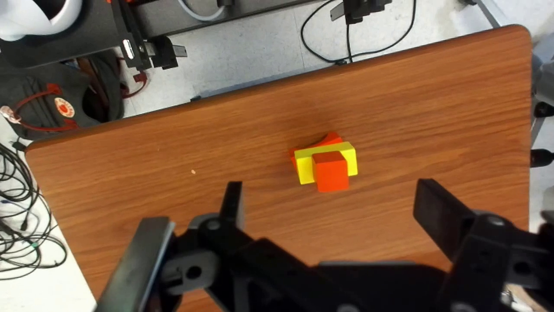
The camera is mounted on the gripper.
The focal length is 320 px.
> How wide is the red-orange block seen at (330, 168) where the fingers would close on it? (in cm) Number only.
3.2
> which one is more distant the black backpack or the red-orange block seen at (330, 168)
black backpack
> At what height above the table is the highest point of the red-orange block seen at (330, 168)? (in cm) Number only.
8.2
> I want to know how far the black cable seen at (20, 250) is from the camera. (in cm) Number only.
126.8
